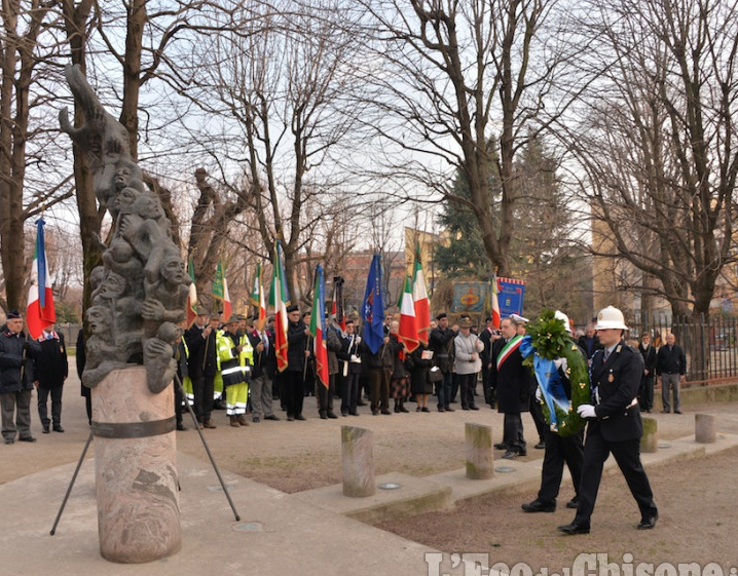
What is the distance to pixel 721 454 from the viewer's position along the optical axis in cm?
1024

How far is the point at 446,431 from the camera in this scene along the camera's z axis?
1195 centimetres

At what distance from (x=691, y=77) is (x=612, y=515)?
12.9m

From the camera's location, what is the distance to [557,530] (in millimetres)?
6538

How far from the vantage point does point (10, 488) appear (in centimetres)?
756

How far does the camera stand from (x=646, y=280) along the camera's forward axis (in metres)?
27.8

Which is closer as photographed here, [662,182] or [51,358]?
[51,358]

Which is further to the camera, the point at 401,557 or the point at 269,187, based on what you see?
the point at 269,187

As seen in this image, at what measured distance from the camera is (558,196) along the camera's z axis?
18.3 m

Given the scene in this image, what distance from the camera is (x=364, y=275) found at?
155 ft

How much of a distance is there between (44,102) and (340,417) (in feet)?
29.6

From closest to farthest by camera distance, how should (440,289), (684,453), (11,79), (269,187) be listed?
(684,453) → (11,79) → (269,187) → (440,289)

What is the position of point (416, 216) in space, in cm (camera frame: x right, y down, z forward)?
(243, -366, 3600)

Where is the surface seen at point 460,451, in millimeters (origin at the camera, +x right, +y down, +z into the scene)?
(1326, 2356, 10164)

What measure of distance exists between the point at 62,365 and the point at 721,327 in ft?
48.6

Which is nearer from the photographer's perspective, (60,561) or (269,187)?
(60,561)

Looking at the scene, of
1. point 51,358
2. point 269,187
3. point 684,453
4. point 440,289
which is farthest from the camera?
point 440,289

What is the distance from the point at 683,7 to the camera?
50.6 feet

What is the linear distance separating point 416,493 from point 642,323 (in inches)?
429

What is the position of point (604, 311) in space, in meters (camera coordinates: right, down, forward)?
(2.20, 0.22, 6.57)

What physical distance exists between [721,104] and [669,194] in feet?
10.9

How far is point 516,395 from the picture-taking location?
30.9 ft

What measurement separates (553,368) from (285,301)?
22.4 ft
